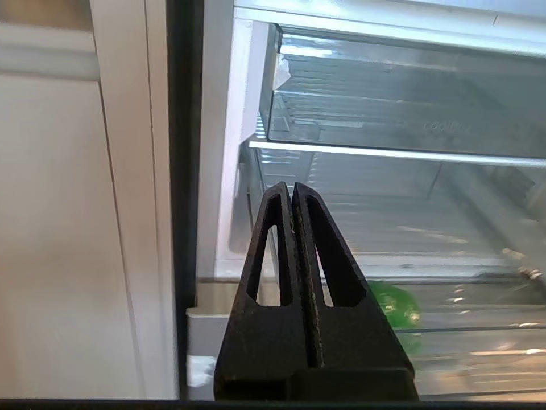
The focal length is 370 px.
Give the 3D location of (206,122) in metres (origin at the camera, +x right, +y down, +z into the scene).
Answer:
(-0.080, -0.098, 0.433)

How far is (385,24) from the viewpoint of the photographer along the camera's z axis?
36.8 centimetres

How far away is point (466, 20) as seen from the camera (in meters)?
0.375

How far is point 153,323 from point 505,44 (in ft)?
2.246

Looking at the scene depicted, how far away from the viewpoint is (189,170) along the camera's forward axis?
0.499 m

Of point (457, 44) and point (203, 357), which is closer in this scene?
point (457, 44)

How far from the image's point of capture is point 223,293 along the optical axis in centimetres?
55.9

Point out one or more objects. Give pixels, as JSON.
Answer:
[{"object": "fridge drawer", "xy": [492, 353]}]

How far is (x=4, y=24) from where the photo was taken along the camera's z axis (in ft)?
1.140

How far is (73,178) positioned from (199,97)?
20.4cm

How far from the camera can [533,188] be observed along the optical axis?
23.72 inches

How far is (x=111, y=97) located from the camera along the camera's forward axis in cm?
41.5

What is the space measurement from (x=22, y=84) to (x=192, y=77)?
0.607ft

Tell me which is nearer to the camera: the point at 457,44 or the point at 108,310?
the point at 457,44

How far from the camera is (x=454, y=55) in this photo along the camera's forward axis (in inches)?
17.85

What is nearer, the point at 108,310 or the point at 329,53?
the point at 329,53

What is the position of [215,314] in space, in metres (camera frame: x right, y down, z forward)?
(-0.087, 0.164, 0.546)

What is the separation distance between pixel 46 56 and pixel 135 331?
0.505 meters
